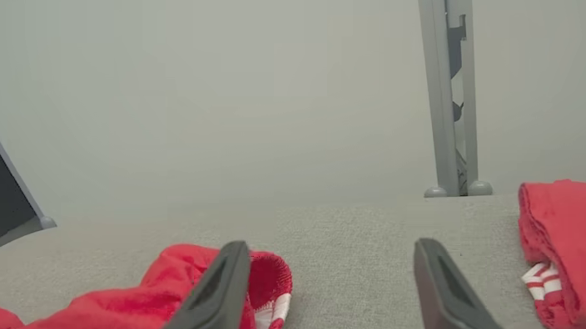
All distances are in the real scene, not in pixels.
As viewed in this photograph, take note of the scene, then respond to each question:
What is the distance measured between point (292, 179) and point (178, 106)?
253 millimetres

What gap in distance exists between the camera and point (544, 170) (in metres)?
0.62

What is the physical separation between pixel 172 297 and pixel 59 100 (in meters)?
0.83

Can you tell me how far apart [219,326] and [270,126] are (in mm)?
682

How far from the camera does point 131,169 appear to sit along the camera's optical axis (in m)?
0.92

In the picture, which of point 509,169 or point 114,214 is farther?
point 114,214

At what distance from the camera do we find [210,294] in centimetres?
8.8

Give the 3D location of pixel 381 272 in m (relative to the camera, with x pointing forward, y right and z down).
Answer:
(0.288, 0.064, 0.079)

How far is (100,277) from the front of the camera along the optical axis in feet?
1.31

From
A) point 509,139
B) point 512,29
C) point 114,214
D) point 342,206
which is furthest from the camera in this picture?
point 114,214

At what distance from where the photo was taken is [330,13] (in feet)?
2.11

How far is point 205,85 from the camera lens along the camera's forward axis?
0.77 metres

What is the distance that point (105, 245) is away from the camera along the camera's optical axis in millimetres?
478

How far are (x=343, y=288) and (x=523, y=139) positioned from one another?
482 millimetres

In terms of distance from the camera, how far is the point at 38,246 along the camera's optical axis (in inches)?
21.41

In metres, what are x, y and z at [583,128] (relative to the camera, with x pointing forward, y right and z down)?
(0.578, 0.428, -0.055)

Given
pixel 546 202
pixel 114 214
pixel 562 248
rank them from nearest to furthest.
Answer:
1. pixel 562 248
2. pixel 546 202
3. pixel 114 214

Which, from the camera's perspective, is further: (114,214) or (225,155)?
(114,214)

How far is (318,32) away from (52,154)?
0.69m

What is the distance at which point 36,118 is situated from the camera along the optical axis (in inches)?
37.46

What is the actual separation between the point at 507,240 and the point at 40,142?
39.62 inches

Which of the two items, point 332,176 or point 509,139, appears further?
point 332,176

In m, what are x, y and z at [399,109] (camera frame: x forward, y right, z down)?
(0.661, 0.171, -0.088)
